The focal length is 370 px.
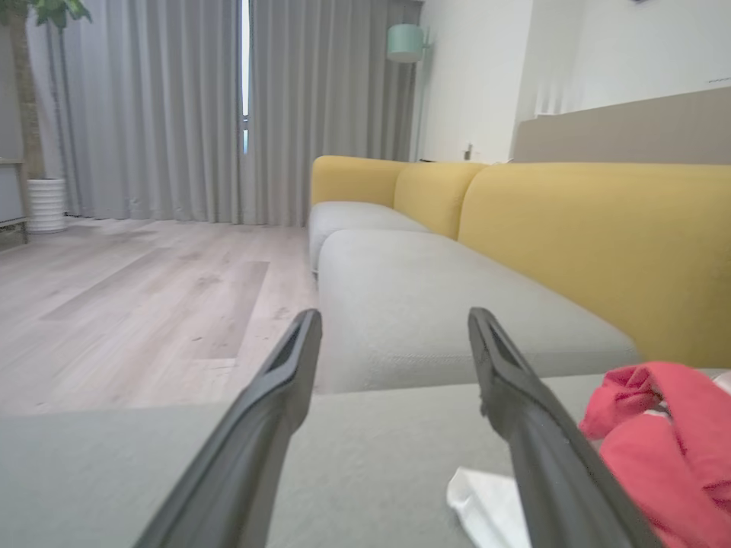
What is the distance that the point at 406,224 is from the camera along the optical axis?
1.84 metres

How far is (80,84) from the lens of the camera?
10.043ft

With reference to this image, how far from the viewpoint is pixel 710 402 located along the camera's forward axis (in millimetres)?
236

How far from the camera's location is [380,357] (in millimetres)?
583

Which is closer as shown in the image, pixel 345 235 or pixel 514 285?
pixel 514 285

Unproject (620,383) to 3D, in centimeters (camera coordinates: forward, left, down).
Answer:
(29.3, -21.5, 9.3)

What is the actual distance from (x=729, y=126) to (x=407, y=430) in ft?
3.56

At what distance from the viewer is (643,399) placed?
268 millimetres

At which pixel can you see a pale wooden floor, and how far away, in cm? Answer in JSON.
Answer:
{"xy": [95, 304], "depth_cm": 151.2}

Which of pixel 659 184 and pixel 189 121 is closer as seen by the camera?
pixel 659 184

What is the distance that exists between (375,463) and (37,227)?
10.459ft

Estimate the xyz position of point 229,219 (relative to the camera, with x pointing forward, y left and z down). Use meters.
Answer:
(3.499, 1.225, -0.490)

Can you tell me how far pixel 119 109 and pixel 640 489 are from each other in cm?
393.5

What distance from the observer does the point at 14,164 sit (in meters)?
2.19

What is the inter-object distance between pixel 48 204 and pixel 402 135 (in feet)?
9.12

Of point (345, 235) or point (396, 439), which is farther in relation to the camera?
point (345, 235)

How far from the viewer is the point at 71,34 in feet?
9.72

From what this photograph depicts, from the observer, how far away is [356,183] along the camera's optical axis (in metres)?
2.74
